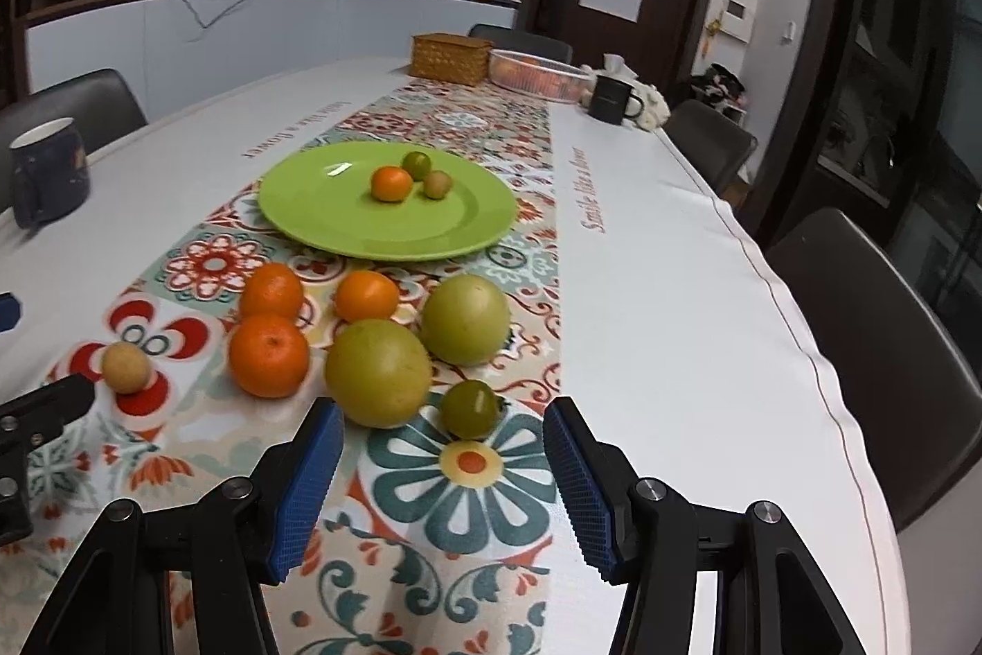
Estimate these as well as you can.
Operator: Quick check: width of the small green fruit located at [470, 407]? Report lengths in mm. Just the number.
Robot: 28
Operator: So which is further, the green plate or the small tan fruit located at [126, 367]?
Robot: green plate
